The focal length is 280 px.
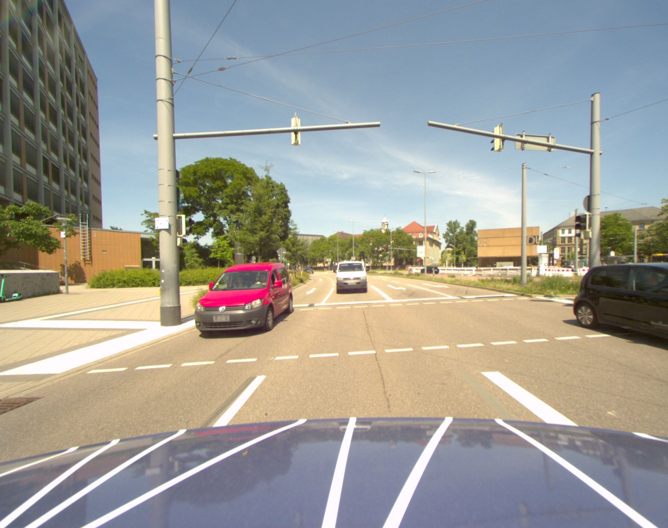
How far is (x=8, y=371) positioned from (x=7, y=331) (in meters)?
3.99

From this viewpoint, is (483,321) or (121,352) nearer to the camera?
(121,352)

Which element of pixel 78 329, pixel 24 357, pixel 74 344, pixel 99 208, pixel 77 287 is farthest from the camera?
pixel 99 208

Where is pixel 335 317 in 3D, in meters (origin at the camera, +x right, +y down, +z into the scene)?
(0.10, 1.83, 9.69)

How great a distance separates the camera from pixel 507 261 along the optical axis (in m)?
45.8

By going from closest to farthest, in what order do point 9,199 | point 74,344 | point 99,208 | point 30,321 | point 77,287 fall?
point 74,344 < point 30,321 < point 77,287 < point 9,199 < point 99,208

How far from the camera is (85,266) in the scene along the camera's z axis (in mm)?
27550

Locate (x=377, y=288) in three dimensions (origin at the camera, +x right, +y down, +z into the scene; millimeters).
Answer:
(3318, 1815, 20739)

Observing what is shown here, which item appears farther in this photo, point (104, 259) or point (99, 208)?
point (99, 208)

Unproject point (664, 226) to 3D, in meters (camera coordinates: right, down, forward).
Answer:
(80.65, -9.23, 63.84)

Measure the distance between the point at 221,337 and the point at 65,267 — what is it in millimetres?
28991

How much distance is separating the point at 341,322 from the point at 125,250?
1138 inches

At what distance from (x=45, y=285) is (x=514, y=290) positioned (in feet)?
79.4

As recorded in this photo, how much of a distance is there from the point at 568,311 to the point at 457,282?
14785mm

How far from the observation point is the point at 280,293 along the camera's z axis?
872 cm

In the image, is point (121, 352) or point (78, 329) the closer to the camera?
point (121, 352)

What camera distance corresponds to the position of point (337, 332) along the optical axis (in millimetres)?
7364

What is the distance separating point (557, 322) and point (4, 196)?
39.4 m

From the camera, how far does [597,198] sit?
9.16 meters

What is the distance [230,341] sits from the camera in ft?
22.8

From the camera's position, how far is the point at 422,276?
3003 cm

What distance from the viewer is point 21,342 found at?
23.0 ft

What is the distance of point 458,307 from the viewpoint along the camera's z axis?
409 inches
